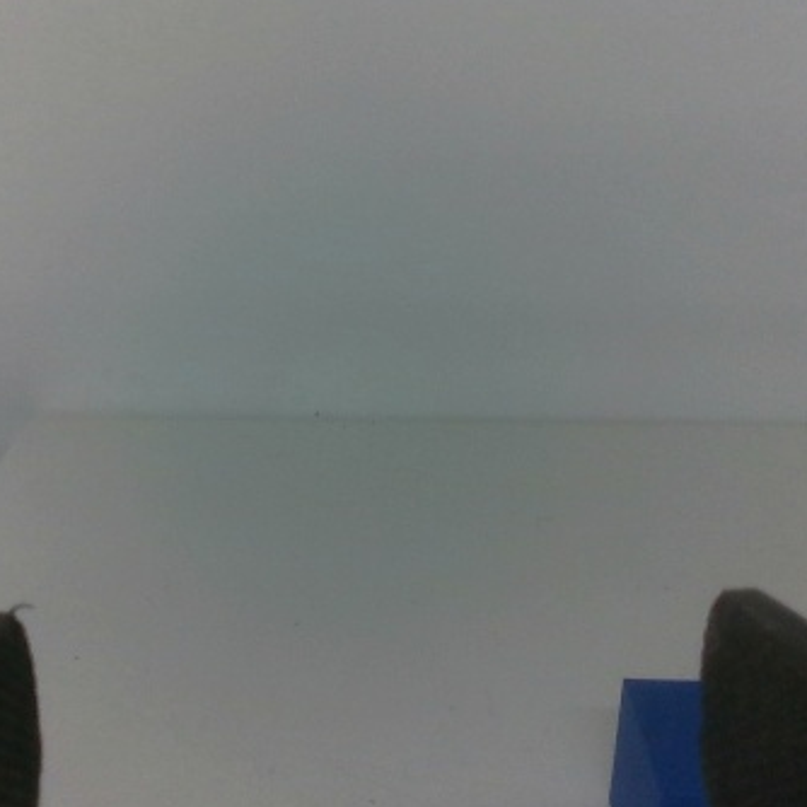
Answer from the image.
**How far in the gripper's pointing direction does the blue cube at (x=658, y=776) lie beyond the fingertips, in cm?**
15.8

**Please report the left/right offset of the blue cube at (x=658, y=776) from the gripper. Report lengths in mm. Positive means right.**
90

